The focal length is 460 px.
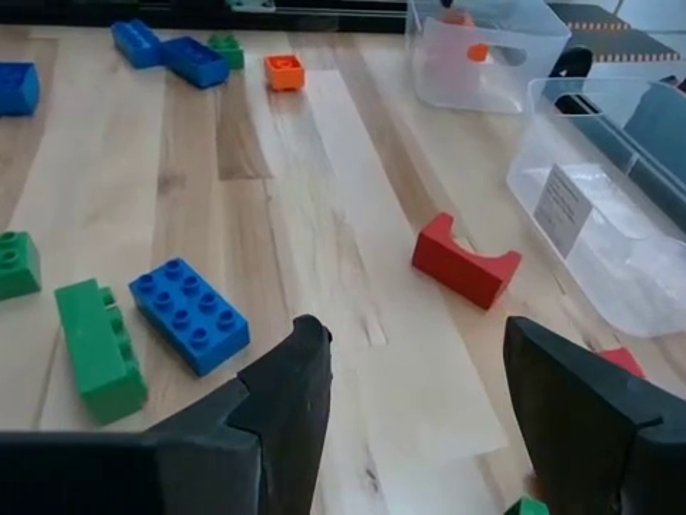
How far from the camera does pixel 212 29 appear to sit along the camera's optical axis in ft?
1.814

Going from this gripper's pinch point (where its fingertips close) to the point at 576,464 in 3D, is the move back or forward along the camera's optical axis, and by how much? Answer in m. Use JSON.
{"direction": "back", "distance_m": 0.036}

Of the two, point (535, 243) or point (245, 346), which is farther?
point (535, 243)

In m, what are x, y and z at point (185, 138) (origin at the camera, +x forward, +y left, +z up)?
(0.393, 0.131, 0.099)

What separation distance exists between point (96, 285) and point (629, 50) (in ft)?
12.680

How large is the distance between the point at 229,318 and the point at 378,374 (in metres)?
0.085

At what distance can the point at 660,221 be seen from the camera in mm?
365

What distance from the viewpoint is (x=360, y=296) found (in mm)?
289

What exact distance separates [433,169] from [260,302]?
7.79 inches

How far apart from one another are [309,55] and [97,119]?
0.790 ft

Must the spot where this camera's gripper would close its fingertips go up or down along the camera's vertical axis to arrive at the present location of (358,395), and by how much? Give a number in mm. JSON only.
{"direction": "down", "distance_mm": 53}

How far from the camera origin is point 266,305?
0.914 ft

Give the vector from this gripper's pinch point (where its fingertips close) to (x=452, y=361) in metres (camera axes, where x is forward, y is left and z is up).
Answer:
(0.153, -0.045, -0.040)

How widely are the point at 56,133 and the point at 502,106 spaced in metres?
0.407

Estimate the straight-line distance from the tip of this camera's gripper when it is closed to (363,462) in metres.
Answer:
0.135

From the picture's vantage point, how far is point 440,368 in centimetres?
25.7

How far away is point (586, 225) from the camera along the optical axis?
29.1 cm

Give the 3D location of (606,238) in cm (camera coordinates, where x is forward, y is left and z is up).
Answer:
(27.5, -16.3, 1.2)

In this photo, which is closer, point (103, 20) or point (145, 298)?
point (145, 298)

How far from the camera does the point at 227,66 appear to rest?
0.462 metres

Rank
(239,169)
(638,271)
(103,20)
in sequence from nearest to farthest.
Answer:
1. (638,271)
2. (239,169)
3. (103,20)

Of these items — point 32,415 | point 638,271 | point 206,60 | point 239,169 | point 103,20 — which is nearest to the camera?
point 32,415

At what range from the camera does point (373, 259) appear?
31.2 centimetres

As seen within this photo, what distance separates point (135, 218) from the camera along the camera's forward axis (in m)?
0.321

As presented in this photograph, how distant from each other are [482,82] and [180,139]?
0.288m

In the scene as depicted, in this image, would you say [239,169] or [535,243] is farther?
[239,169]

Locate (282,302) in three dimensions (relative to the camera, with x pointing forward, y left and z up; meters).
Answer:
(0.281, 0.036, -0.027)
